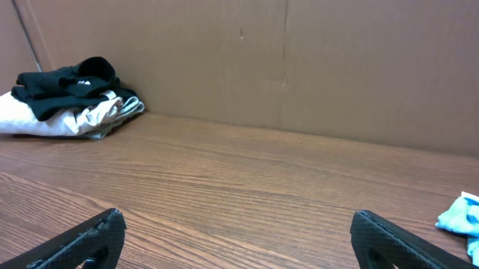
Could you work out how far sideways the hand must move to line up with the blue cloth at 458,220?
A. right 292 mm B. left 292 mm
A. right 292 mm
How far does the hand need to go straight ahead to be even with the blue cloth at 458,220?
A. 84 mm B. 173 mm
B. 173 mm
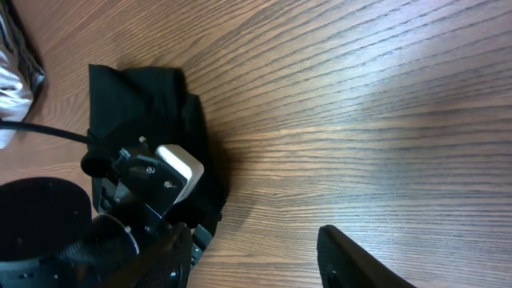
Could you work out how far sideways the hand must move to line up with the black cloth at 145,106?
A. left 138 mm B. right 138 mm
A. left 138 mm
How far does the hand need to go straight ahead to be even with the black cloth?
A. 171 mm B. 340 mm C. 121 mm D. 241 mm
D. 241 mm
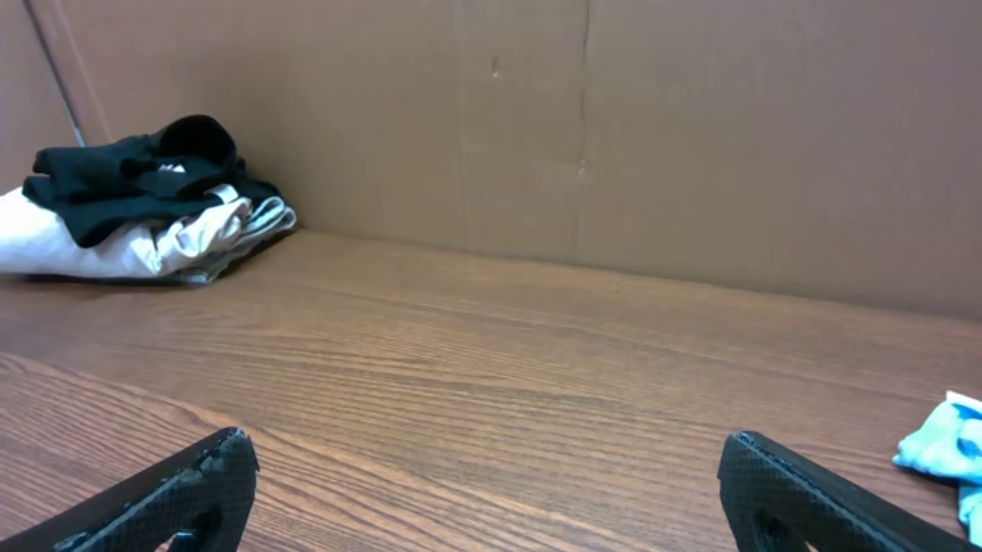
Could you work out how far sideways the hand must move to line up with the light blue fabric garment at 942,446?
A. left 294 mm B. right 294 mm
B. right 294 mm
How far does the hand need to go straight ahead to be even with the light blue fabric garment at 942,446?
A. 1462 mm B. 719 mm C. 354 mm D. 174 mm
D. 174 mm
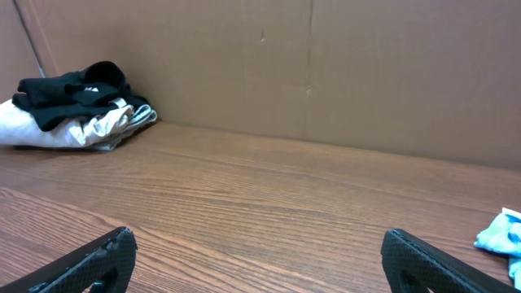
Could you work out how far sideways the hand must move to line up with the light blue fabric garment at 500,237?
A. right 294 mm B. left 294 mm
A. right 294 mm
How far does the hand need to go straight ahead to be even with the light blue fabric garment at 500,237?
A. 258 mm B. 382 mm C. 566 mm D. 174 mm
D. 174 mm
